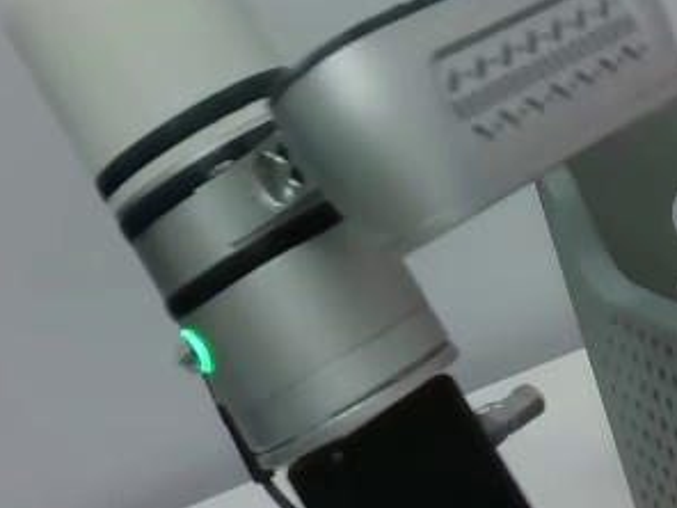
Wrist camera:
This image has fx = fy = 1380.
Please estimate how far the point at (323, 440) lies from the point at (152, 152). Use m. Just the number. 0.087
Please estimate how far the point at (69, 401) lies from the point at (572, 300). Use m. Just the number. 0.411
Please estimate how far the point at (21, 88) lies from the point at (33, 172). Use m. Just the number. 0.049
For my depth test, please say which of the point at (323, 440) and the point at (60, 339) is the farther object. point at (60, 339)
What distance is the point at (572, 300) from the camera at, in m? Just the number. 0.496
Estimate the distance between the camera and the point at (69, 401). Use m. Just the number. 0.820
